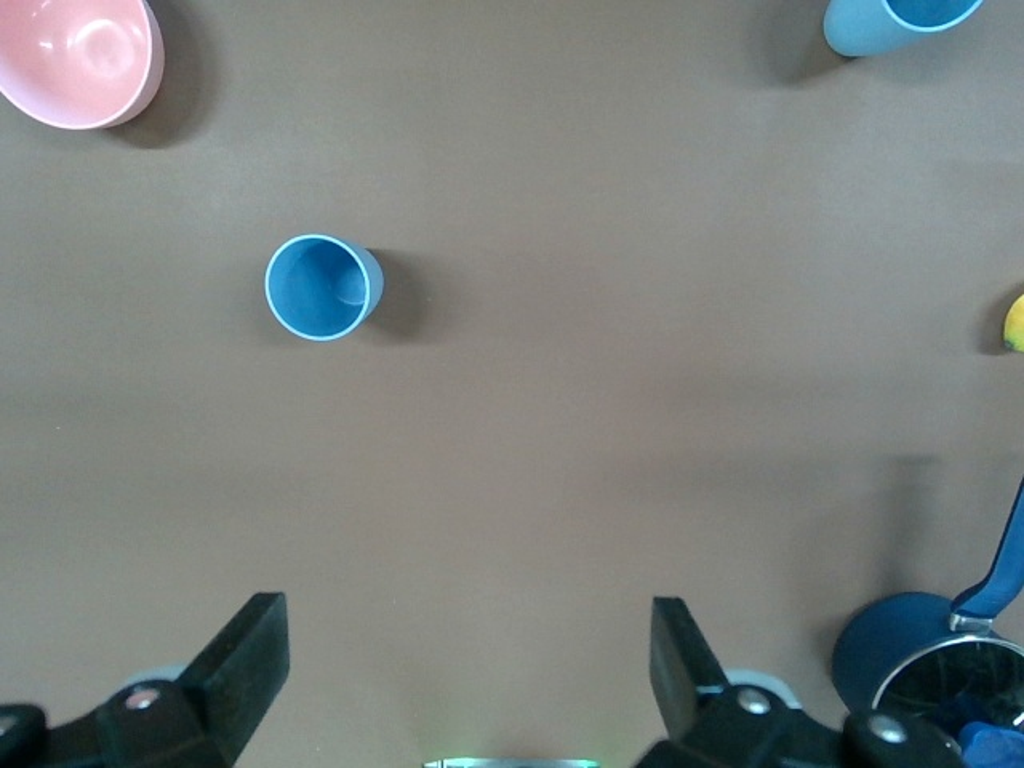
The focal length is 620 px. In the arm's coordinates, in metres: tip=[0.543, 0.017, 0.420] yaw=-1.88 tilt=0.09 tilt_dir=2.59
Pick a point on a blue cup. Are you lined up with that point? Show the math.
Blue cup: at (325, 280)
Going straight down, the gripper lands at: (509, 359)
Gap right in the picture ≈ -0.162 m
Gap up in the picture ≈ 0.074 m
Picture right, in the arm's axes = (cos(yaw), sin(yaw)) = (cos(-1.88), sin(-1.88)) = (-0.304, -0.953)
Picture up, in the arm's axes = (-sin(yaw), cos(yaw)) = (0.953, -0.304)
Move = gap right × picture right + gap up × picture up = -0.162 × (-0.304, -0.953) + 0.074 × (0.953, -0.304) = (0.120, 0.132) m
New position = tip + move = (0.543, 0.017) + (0.120, 0.132) = (0.663, 0.149) m
Distance to move = √(0.120² + 0.132²) = 0.178 m
Lined up (within 0.02 m)? 0.178 ≥ 0.02, so no
